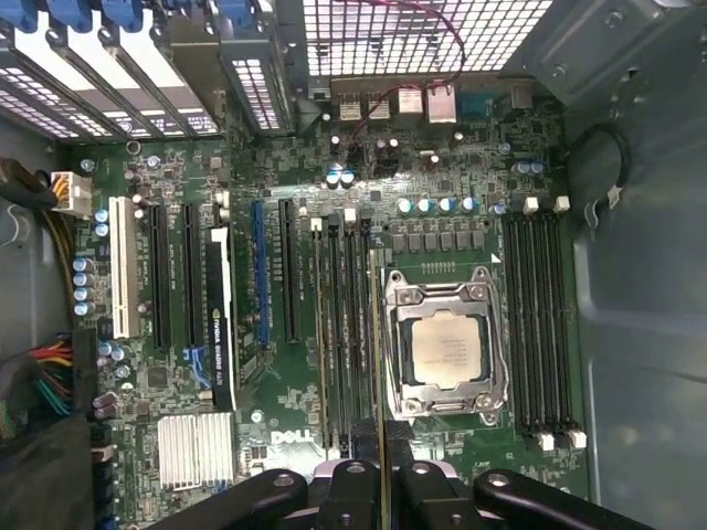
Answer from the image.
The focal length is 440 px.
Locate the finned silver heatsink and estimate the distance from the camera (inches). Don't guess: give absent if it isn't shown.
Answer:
(197, 451), 10.4 inches
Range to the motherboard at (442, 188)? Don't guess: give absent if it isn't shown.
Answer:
11.3 inches
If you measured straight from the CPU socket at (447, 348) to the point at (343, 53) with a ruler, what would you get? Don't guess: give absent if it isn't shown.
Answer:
7.1 inches
